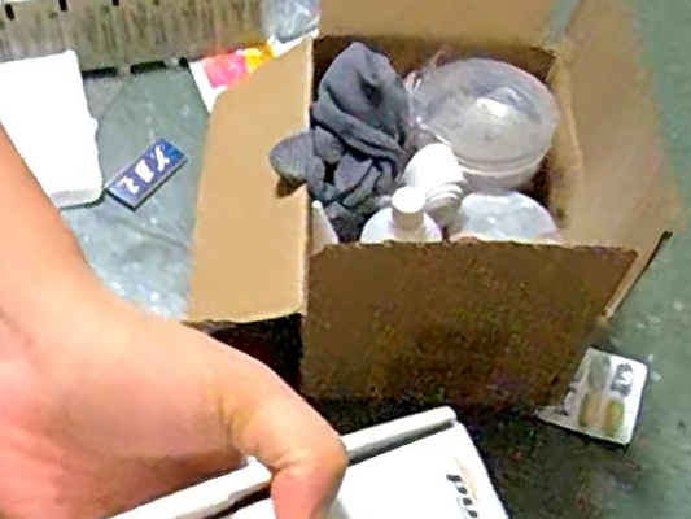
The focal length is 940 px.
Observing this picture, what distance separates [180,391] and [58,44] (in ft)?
1.48

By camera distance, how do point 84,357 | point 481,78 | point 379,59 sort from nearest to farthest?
point 84,357, point 379,59, point 481,78

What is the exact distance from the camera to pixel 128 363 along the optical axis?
0.815 feet

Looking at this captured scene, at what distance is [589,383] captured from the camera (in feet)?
1.84

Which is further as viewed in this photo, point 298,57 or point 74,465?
point 298,57

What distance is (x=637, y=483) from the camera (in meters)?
0.54

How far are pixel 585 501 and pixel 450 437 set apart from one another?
0.740 feet

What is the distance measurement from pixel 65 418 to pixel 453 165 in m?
0.33

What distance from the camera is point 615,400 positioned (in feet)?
1.83

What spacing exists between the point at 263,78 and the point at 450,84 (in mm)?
116

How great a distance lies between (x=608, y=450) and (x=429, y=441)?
25.0cm

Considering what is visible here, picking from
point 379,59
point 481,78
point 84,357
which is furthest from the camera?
point 481,78

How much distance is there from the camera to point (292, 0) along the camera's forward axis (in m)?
0.69

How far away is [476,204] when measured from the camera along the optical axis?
561 millimetres

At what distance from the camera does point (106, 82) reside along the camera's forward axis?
0.65 meters

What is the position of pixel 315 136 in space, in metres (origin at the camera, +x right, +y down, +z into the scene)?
(-0.017, -0.069, 0.529)

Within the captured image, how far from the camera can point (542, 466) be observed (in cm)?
53.9

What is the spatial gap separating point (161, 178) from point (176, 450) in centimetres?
38.2

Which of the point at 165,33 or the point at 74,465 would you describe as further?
the point at 165,33

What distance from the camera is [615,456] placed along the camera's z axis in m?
0.54

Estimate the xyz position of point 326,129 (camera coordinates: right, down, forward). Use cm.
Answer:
(-1.1, -7.3, 52.6)

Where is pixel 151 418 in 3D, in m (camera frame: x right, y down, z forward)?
(-0.052, 0.043, 0.252)

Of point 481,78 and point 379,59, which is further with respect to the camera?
point 481,78
